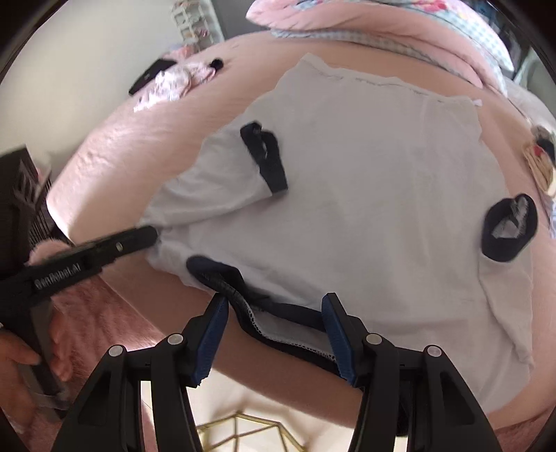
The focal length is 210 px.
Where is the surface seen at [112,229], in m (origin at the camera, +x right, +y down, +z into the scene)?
(-0.199, -0.014, 0.203)

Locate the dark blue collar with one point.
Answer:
(222, 275)

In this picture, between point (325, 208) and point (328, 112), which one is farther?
point (328, 112)

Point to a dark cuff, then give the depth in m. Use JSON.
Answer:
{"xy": [266, 156], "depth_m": 0.175}

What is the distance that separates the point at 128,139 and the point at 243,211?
0.38 metres

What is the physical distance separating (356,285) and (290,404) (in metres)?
0.09

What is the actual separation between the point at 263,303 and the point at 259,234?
0.168 ft

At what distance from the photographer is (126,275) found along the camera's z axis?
0.17m

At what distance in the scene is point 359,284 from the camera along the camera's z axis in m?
0.13

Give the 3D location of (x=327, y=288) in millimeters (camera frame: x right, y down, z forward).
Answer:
(32, 30, 131)

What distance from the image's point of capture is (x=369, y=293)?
12.4 cm

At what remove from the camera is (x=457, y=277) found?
0.366 feet

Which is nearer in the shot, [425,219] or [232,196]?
[425,219]

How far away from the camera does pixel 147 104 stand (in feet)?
1.32

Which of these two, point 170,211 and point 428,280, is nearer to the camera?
point 428,280

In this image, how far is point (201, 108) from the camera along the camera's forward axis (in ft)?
0.98

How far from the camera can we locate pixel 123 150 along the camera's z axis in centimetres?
30.7

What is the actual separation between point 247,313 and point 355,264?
0.248ft

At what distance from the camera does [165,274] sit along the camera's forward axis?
161 millimetres
